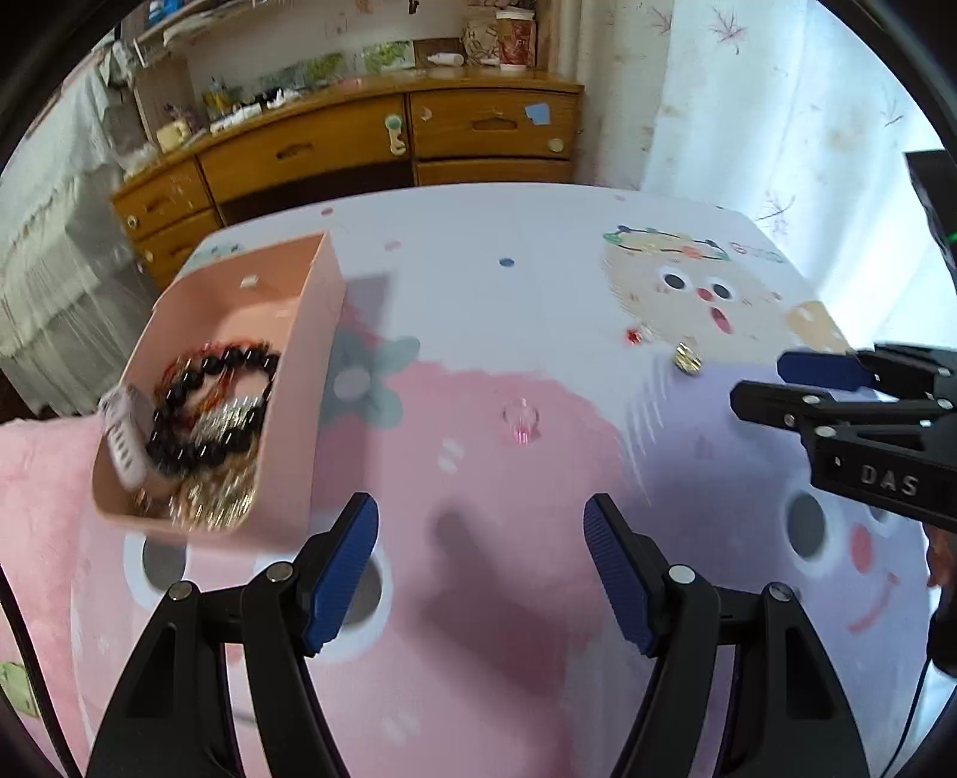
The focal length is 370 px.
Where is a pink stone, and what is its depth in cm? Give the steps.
Position in the image: (522, 419)
Edges: (513, 401), (533, 440)
Span in pixels = √((533 - 513)² + (440 - 401)²) = 44 px
Actual span ≈ 2.2 cm
Depth = focal length × actual span / span in pixels = 370 × 2.2 / 44 = 18.5 cm
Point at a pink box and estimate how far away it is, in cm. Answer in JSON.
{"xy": [287, 383], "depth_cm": 14.4}
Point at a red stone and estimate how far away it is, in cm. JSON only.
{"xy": [636, 335], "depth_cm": 20.8}
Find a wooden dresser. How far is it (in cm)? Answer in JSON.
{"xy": [383, 149], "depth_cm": 59.9}
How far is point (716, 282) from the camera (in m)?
0.243
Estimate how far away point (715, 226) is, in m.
0.299
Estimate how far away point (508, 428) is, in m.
0.176
